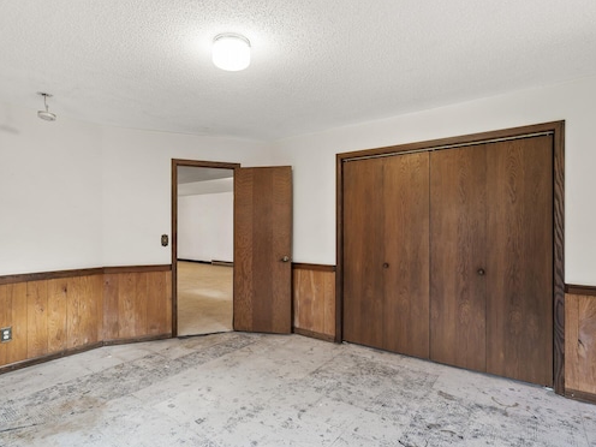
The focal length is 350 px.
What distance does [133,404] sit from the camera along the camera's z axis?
2337mm

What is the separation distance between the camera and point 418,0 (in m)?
1.73

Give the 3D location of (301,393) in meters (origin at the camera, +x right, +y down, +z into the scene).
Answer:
(0.02, 1.27, 2.58)

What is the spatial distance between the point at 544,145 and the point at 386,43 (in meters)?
1.62

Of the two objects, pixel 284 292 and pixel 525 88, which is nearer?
pixel 525 88

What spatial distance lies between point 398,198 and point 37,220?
3428 mm

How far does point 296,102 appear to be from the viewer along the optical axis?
305cm

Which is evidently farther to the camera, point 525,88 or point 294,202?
point 294,202

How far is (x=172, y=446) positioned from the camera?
1.91 meters

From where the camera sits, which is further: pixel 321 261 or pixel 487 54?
pixel 321 261

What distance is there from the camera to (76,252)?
335 centimetres

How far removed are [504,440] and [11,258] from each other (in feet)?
13.0

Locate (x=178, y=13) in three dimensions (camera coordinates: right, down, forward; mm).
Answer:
(-613, -1067, 1744)

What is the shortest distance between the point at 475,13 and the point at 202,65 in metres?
1.61

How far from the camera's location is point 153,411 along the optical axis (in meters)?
2.25

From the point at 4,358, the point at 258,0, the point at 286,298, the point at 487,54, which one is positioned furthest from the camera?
the point at 286,298

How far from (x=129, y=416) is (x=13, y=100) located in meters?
2.75

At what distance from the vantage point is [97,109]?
3.12m

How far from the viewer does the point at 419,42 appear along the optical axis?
211cm

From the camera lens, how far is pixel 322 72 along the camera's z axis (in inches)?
97.2

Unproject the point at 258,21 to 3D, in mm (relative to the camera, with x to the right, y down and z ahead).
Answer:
(-211, -1062, 1827)

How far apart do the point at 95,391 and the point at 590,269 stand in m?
3.77

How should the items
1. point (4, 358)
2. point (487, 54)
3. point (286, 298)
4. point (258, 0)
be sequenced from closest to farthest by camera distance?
point (258, 0)
point (487, 54)
point (4, 358)
point (286, 298)
